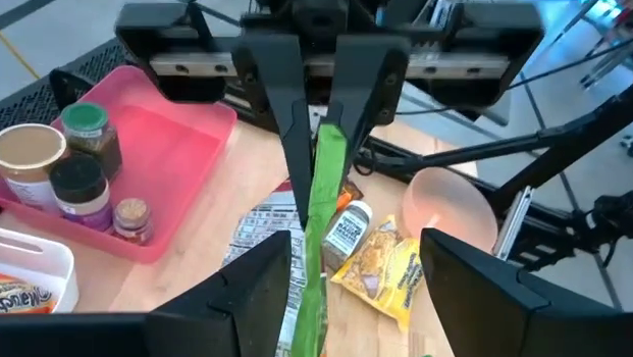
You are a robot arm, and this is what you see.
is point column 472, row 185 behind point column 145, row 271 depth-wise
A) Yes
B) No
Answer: A
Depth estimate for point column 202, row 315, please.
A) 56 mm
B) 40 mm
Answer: A
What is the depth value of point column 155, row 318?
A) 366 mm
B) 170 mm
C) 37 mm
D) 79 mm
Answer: C
